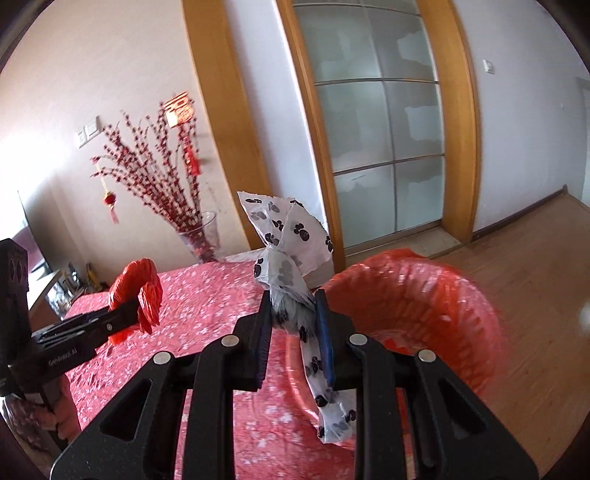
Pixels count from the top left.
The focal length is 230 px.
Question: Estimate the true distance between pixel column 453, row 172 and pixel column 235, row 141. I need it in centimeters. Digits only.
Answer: 133.7

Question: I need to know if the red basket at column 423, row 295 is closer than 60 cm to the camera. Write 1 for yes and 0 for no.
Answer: 1

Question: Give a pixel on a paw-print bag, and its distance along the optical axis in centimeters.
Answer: column 288, row 273, 11.4 cm

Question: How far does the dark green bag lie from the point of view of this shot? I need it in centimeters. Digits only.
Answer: dark green bag not found

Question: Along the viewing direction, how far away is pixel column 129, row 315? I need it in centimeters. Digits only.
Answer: 14.3

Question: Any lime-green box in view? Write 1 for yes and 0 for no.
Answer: 0

